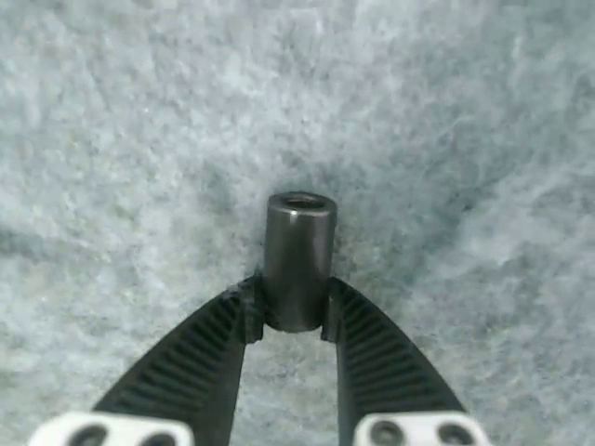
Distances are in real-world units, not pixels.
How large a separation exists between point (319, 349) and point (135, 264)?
0.199ft

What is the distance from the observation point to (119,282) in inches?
4.82

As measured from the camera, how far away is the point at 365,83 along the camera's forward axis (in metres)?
0.105

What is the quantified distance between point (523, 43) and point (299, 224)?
7.0 cm

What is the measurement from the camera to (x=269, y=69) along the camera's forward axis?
10.4 cm

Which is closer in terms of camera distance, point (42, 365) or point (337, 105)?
point (337, 105)

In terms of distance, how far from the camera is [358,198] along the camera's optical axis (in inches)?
4.53

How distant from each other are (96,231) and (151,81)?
4.5cm

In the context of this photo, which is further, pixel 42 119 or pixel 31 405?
pixel 31 405

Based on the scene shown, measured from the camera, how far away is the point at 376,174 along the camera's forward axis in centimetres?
11.3

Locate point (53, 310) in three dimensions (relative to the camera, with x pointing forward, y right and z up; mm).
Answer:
(125, -75, -26)

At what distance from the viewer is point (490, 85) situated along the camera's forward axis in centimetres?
10.5

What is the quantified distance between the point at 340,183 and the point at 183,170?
42 mm

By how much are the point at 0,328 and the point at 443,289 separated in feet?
0.439

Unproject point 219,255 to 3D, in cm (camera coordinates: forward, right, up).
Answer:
(12.1, -2.5, -0.9)

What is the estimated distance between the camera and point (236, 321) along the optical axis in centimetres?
10.4

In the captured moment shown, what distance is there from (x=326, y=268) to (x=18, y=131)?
88 mm

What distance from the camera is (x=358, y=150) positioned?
0.364 feet

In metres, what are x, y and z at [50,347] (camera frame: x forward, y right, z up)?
(0.128, -0.078, -0.038)

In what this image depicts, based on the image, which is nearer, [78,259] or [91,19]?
[91,19]

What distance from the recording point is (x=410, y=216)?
117 millimetres
